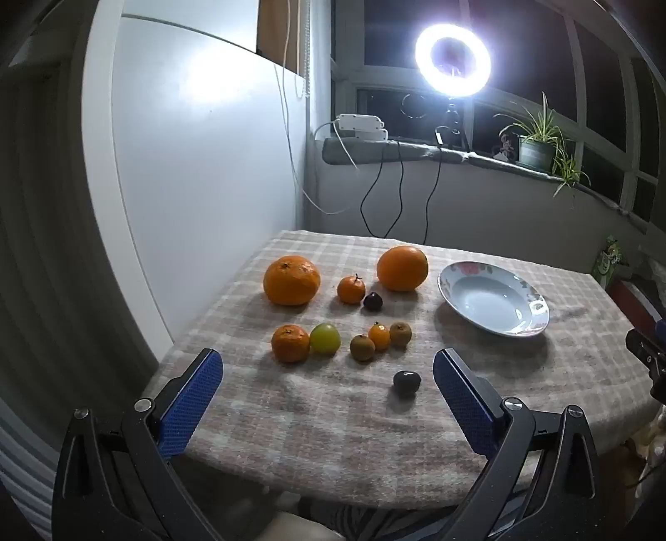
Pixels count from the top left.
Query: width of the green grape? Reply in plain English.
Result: Width-wise, the green grape comes in at 3.0 centimeters.
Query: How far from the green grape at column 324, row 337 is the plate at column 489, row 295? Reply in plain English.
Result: From the plate at column 489, row 295 to the green grape at column 324, row 337 it is 26.6 centimeters.
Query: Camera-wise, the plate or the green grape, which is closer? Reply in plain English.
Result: Of the plate and the green grape, the camera is closer to the green grape.
